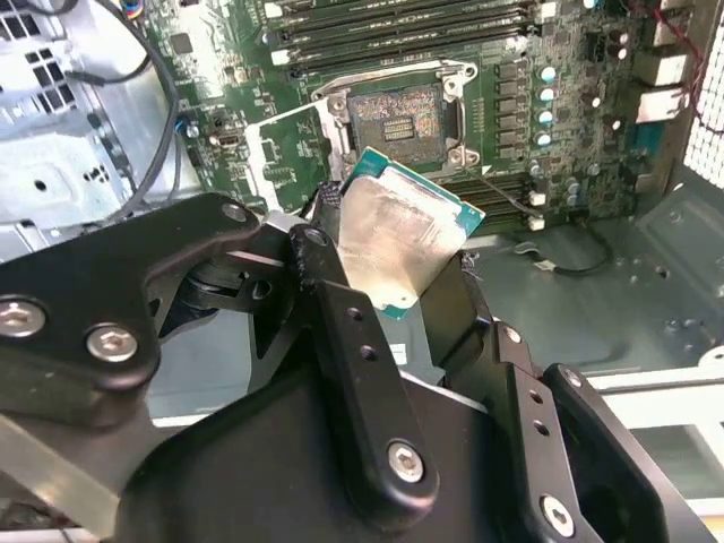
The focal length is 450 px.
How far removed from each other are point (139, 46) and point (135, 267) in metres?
0.266

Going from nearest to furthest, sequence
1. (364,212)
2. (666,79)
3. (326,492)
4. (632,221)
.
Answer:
1. (326,492)
2. (364,212)
3. (666,79)
4. (632,221)

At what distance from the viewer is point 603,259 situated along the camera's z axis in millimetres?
290

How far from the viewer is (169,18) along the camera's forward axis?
0.845 ft

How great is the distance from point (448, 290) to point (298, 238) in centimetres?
5.6

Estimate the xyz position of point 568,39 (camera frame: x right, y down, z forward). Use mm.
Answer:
(121, -134, 259)

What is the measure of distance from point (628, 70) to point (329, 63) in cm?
18.0

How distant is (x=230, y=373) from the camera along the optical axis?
10.40 inches

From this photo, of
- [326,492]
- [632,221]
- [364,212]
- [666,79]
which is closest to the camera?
[326,492]

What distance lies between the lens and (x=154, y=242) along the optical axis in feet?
0.271

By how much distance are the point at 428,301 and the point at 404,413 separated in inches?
3.33

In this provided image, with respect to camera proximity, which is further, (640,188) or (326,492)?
(640,188)

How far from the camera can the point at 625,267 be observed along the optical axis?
0.923 ft

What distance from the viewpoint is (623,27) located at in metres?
0.253

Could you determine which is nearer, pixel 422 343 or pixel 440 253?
pixel 440 253

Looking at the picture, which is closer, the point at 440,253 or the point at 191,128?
the point at 440,253

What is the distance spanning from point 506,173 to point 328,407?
273 millimetres

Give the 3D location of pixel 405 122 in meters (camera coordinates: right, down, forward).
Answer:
(0.029, -0.094, 0.287)

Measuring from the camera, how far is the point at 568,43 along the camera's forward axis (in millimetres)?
260

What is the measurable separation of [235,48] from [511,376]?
253mm

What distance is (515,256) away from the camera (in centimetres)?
32.1

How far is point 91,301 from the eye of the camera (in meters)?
0.065

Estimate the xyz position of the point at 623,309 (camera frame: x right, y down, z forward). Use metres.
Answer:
(0.151, 0.023, 0.255)
